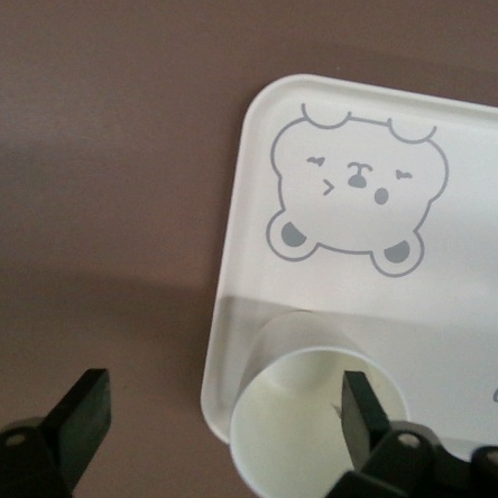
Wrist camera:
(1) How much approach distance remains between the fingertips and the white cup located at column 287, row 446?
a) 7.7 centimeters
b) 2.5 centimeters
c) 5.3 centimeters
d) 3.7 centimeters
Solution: c) 5.3 centimeters
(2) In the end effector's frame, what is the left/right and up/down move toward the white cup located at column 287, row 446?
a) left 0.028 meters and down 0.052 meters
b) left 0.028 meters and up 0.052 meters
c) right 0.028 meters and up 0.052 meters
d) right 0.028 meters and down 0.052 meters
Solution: d) right 0.028 meters and down 0.052 meters
